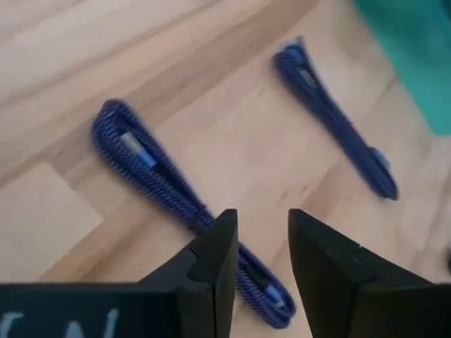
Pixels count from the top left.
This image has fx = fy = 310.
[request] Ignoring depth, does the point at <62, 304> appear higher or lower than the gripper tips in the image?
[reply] In the image, the point at <62, 304> appears lower than the gripper tips.
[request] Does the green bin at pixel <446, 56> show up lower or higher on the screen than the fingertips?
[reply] In the picture, the green bin at pixel <446, 56> appears higher than the fingertips.
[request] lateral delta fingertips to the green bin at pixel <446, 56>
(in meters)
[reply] To line the gripper up with the green bin at pixel <446, 56>, it needs to move 0.202 m right.
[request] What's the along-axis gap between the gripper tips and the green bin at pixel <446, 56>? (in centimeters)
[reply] The fingertips would draw level with the green bin at pixel <446, 56> after a forward move of 23.2 cm.
